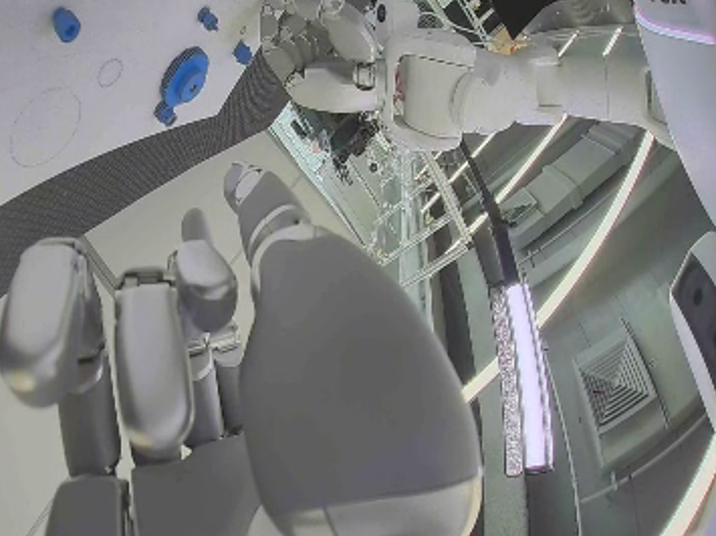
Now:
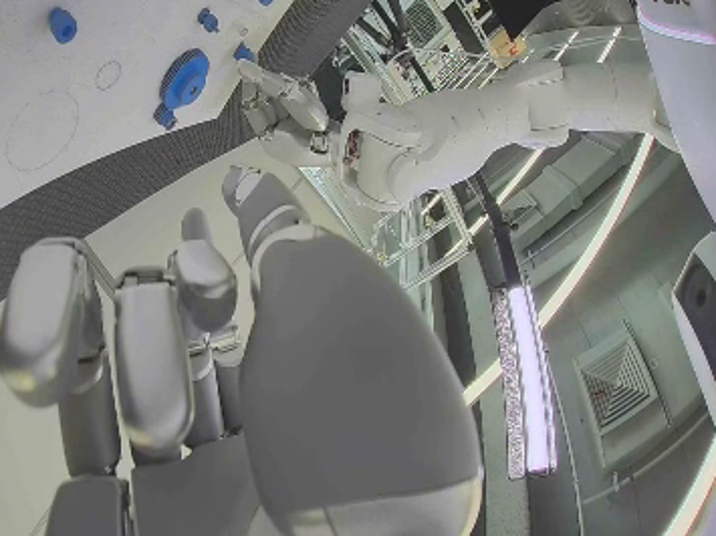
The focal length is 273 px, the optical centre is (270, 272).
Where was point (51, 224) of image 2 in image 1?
[53, 220]
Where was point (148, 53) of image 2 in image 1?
[149, 51]
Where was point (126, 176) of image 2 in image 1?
[126, 172]
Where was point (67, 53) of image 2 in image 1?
[70, 51]
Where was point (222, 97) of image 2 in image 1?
[222, 94]
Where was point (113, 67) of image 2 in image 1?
[115, 65]
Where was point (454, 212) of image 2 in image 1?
[454, 211]
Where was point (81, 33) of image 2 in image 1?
[84, 32]
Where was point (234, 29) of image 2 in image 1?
[234, 27]
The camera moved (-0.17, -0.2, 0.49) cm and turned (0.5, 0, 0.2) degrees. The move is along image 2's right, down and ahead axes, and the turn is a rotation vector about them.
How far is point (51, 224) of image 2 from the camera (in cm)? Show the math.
Same point in image 1: (53, 220)
Lens distortion: too large to triangulate
Estimated depth ≈ 24.4 cm
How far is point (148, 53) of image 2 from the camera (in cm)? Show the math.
Same point in image 1: (149, 51)
Lens distortion: too large to triangulate
Estimated depth ≈ 19.4 cm
